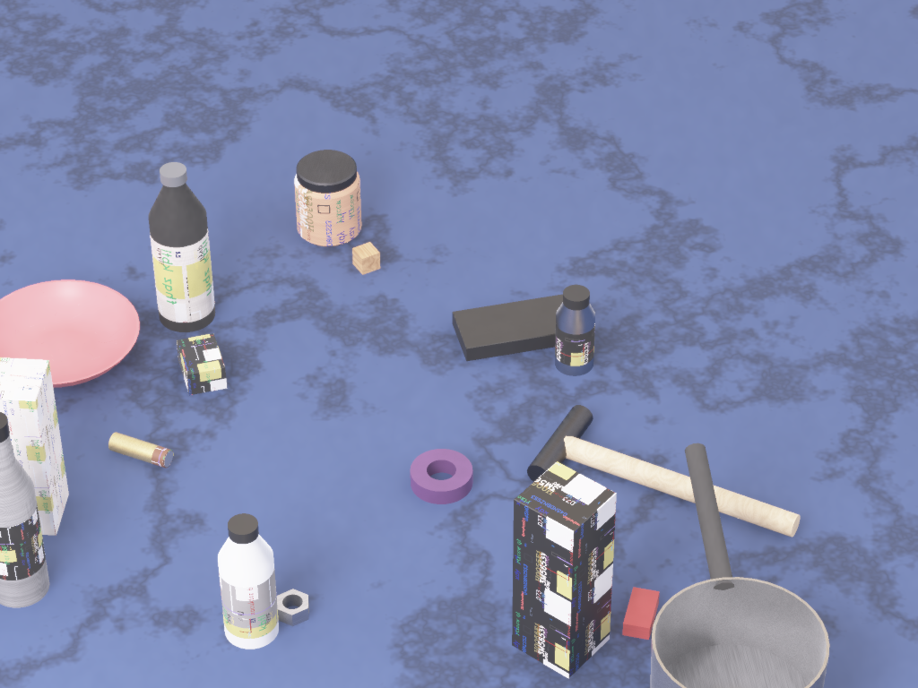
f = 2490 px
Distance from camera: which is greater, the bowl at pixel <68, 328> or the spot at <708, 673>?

the bowl at pixel <68, 328>

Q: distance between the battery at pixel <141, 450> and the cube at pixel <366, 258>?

0.41 m

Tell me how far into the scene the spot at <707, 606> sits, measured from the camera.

2.47 m

